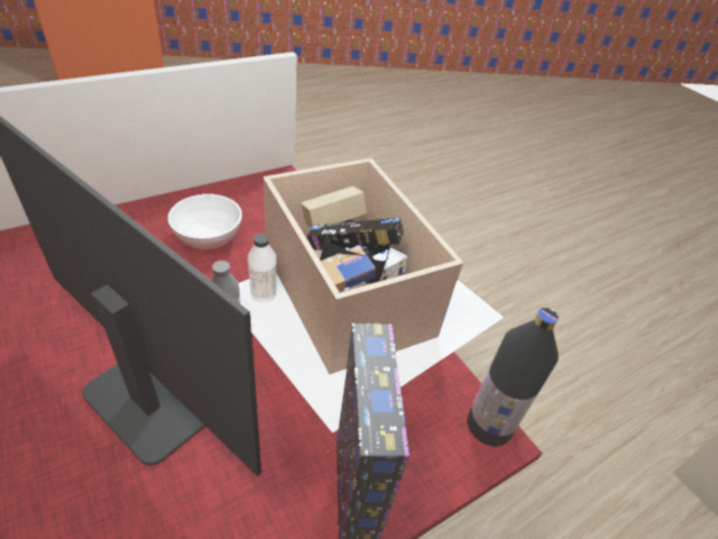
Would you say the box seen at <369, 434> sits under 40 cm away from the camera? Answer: no
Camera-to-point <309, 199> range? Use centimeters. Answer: 117.1 cm
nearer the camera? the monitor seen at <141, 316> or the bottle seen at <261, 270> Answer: the monitor
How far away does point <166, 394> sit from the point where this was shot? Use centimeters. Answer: 92.3 cm
